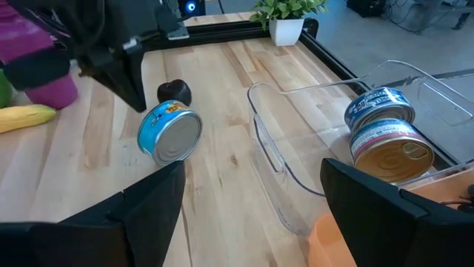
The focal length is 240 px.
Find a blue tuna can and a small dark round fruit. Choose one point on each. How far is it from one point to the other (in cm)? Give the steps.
Blue tuna can: pixel (170, 130), depth ~ 29.1 cm
Small dark round fruit: pixel (173, 91), depth ~ 38.4 cm
Offset across the image ~ 6.6 cm
Depth offset = 38.4 - 29.1 = 9.3 cm
Distance = sqrt(offset across the image**2 + depth offset**2) = sqrt(6.6**2 + 9.3**2) = 11.4 cm
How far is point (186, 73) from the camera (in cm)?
50.7
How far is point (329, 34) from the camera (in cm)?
269.6
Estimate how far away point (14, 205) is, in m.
0.29
